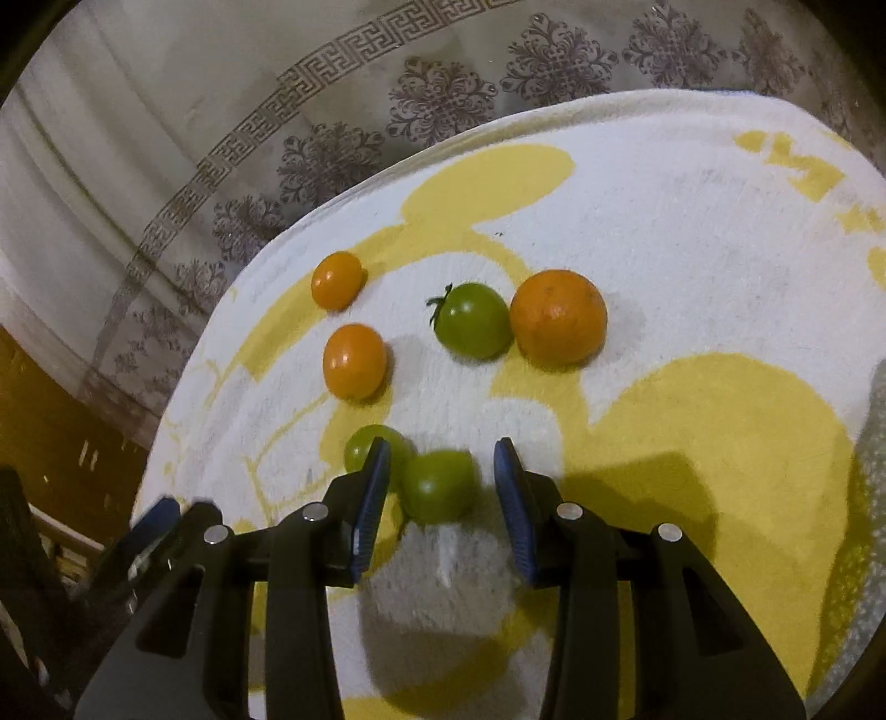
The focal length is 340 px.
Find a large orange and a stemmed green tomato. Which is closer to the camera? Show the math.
Large orange: pixel (558, 317), depth ~ 11.8 cm
Stemmed green tomato: pixel (471, 321), depth ~ 14.0 cm
Comparison: 11.8 < 14.0
Closer: large orange
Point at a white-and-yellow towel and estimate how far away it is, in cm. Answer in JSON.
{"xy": [691, 249], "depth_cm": 12.4}
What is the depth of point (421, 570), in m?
0.117
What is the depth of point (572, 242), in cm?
16.5
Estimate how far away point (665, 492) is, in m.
0.090
